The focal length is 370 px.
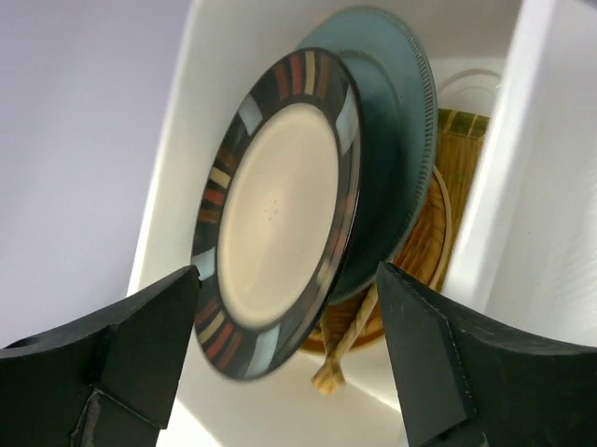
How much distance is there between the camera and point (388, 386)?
0.328 m

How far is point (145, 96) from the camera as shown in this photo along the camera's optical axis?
40.1 centimetres

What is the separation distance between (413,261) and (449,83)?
0.533 ft

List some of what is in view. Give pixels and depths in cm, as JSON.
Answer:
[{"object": "grey-blue plate", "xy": [396, 141], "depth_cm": 21.1}]

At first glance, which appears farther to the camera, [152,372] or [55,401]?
[152,372]

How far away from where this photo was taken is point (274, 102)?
281mm

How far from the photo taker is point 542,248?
0.908ft

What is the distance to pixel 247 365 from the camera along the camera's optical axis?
22.2 centimetres

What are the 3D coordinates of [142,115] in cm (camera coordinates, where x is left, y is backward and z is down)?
(18.0, -41.6, -12.6)

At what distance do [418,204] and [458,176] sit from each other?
10.1 centimetres

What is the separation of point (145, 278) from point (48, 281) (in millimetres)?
327

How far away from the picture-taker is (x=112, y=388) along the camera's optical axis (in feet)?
0.271

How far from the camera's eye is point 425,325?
9.4 cm

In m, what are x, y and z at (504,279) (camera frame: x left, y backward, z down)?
(-0.162, -0.291, 0.043)

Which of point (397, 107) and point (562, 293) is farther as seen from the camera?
point (562, 293)

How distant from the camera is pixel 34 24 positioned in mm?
308

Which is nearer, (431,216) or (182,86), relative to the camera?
(431,216)

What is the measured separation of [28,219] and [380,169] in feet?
1.482
